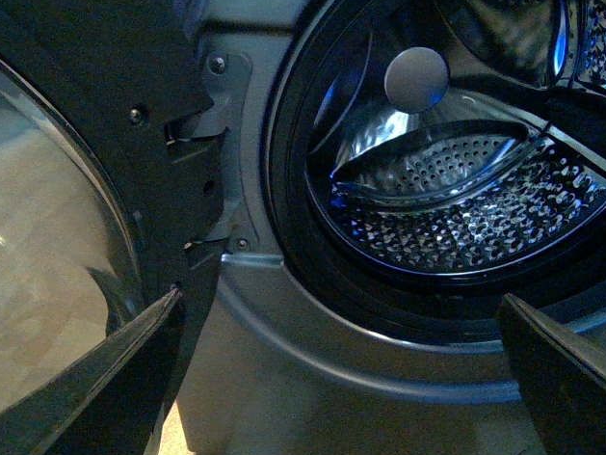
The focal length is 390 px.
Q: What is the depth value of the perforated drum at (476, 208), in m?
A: Estimated at 0.689 meters.
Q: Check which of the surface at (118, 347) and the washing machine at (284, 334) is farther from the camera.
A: The washing machine at (284, 334) is farther.
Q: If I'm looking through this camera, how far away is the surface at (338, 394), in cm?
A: It's 43.2 centimeters away.
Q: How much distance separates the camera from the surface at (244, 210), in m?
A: 0.321 meters.
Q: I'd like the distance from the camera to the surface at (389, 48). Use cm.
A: Approximately 64.4 centimeters.
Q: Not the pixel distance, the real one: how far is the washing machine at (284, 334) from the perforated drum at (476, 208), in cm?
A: It comes to 46.7 centimeters.
